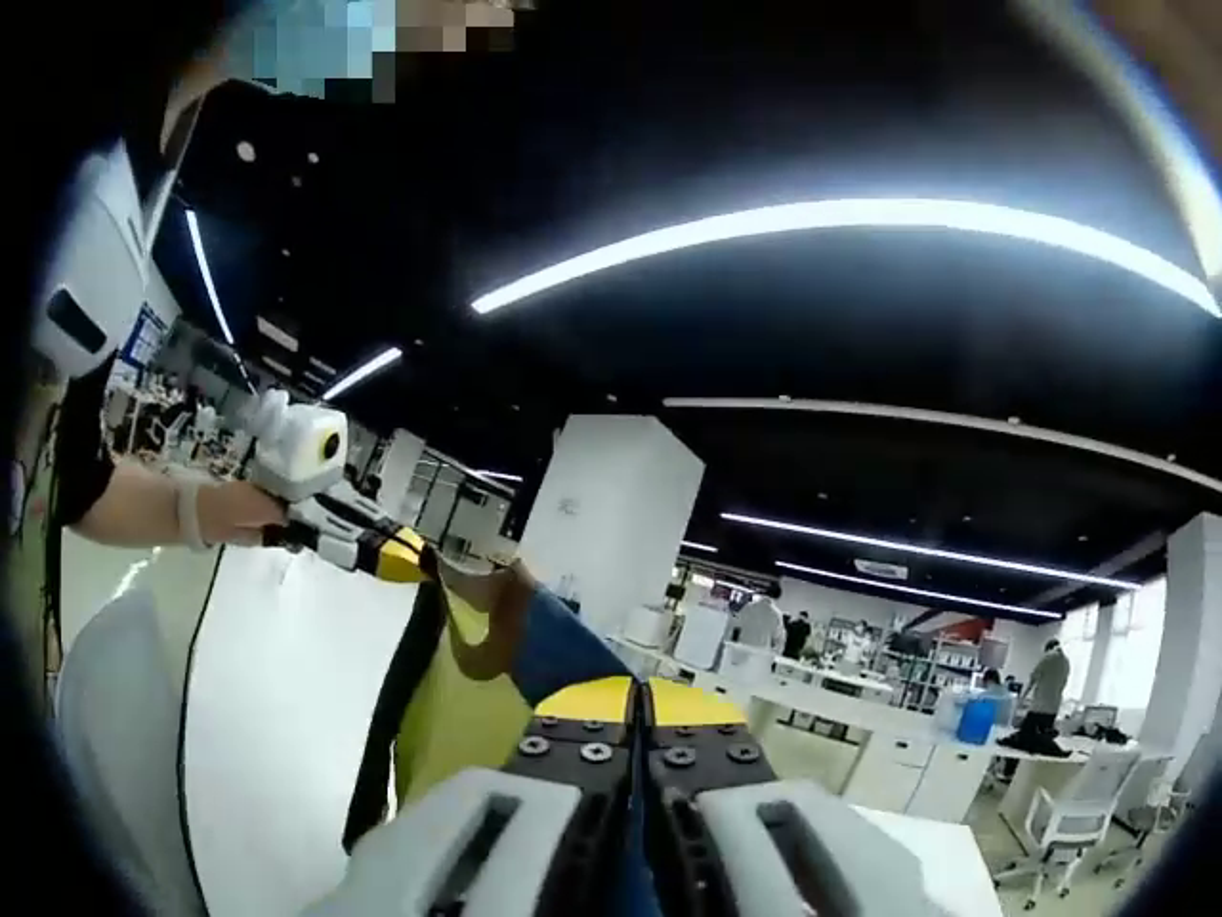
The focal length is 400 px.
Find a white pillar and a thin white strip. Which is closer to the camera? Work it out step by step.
White pillar: at (621, 482), depth ≈ 320.2 cm
Thin white strip: at (854, 211), depth ≈ 103.8 cm
Depths: 103.8 < 320.2
Answer: thin white strip
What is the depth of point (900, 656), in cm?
428.5
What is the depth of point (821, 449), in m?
3.246
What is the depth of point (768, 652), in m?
2.327
